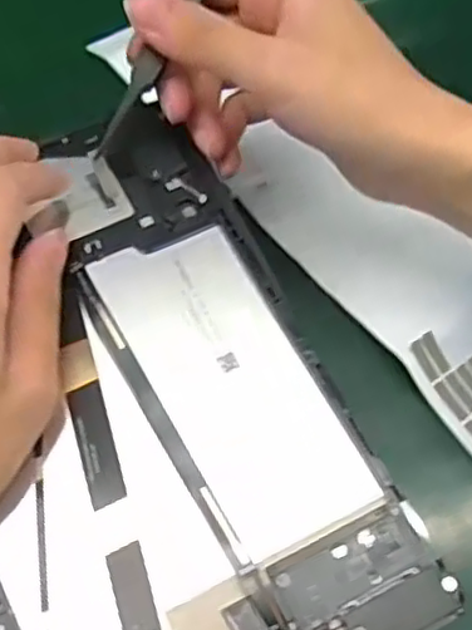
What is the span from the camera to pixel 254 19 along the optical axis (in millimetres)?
317

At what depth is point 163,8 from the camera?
301mm

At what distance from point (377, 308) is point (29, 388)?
0.17 m

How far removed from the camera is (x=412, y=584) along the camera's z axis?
0.25 metres

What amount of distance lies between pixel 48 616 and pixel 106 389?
0.08m

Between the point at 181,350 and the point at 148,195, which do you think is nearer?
the point at 181,350

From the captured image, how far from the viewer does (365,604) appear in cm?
24.7

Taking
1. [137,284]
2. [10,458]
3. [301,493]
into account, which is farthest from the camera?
[137,284]

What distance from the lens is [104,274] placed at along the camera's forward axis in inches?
11.87

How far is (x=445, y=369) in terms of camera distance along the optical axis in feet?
1.13

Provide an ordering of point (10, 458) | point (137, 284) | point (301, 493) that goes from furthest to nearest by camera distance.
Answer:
point (137, 284)
point (301, 493)
point (10, 458)

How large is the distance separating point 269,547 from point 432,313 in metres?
0.15

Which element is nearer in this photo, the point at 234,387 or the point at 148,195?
the point at 234,387

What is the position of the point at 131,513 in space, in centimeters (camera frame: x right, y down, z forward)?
(-3.7, 7.0, 26.2)

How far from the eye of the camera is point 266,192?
384 millimetres

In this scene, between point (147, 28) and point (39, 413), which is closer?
point (39, 413)

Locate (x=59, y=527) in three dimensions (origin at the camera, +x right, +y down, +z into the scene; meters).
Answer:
(-0.061, 0.074, 0.256)

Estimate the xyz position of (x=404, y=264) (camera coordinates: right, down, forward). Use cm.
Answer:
(7.8, -2.3, 36.0)

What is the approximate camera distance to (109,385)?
0.28 metres

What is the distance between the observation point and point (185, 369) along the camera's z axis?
287 millimetres

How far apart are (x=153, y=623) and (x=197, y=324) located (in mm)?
113

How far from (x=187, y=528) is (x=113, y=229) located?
0.418 feet

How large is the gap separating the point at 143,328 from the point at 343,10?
14.0cm
